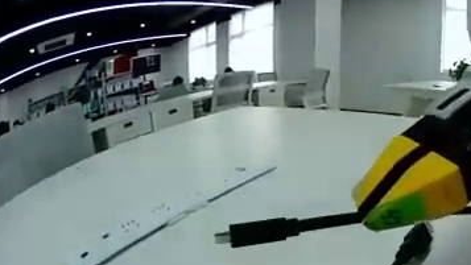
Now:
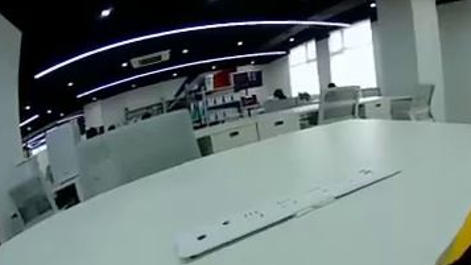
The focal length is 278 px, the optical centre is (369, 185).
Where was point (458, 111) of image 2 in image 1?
[353, 97]
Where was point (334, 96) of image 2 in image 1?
[229, 81]
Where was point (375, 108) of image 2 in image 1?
[269, 94]
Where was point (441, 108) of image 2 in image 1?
[336, 94]
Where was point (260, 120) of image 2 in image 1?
[154, 109]
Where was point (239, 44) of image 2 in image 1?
[142, 26]
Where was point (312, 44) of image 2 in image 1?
[212, 26]
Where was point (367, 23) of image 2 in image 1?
[270, 5]
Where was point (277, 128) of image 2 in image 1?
[171, 117]
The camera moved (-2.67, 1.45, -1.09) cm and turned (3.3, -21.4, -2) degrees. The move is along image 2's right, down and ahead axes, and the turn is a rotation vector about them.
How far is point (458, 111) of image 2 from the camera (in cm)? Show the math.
Match in image 1: (353, 97)
Lens distortion: too large to triangulate
Depth ≈ 511.3 cm
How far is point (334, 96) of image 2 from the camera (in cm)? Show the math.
Match in image 1: (229, 81)
Lens distortion: too large to triangulate
Depth ≈ 248.5 cm
